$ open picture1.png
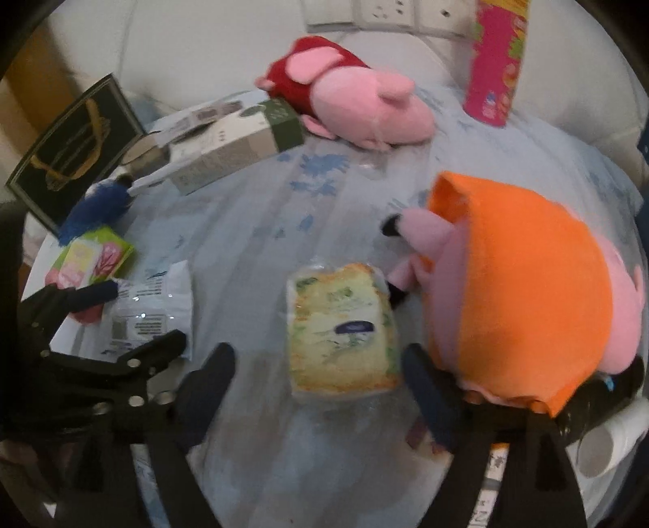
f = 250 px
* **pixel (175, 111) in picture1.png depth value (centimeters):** 40
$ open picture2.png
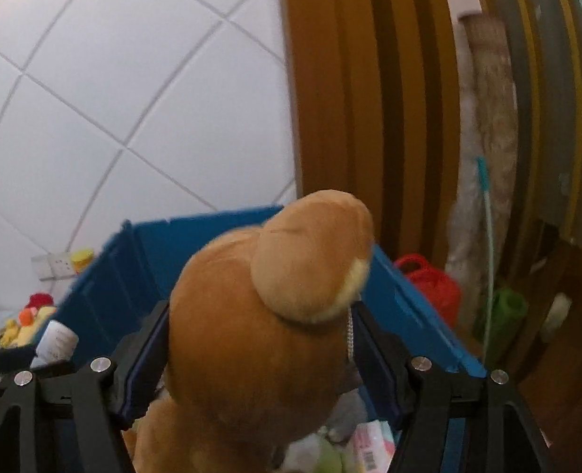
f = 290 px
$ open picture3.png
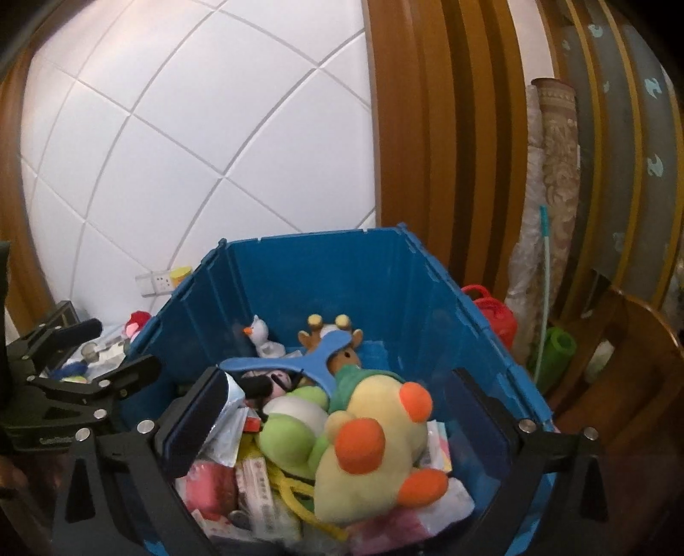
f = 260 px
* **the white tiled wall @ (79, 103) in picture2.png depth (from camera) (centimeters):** 54
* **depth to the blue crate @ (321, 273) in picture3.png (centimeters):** 59
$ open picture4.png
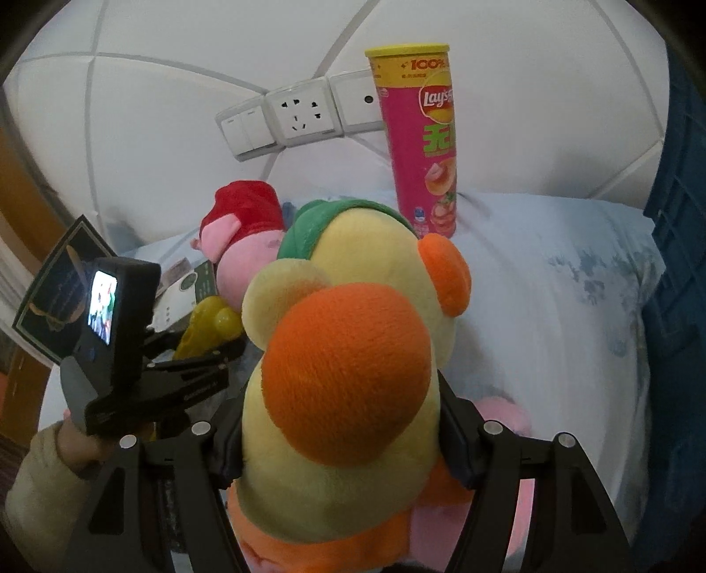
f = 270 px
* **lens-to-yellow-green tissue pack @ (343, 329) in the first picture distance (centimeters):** 10
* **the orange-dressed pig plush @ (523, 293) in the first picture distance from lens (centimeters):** 6
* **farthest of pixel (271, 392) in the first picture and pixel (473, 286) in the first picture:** pixel (271, 392) in the first picture
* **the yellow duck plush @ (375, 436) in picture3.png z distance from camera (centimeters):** 16
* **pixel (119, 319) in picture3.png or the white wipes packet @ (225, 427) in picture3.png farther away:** pixel (119, 319) in picture3.png
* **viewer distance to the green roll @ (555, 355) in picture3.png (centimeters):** 80
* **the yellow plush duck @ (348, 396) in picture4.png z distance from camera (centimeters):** 6
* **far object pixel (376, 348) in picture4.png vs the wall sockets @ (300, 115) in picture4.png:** wall sockets @ (300, 115) in picture4.png
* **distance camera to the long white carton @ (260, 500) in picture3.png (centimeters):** 20
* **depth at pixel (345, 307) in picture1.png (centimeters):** 11
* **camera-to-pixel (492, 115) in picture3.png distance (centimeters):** 52
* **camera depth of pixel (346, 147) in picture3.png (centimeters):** 67
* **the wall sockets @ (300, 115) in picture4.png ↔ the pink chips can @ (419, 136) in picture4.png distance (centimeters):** 18
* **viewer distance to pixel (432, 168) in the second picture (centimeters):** 73
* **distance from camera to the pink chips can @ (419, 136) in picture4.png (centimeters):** 19
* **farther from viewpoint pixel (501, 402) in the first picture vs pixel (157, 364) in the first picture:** pixel (157, 364) in the first picture
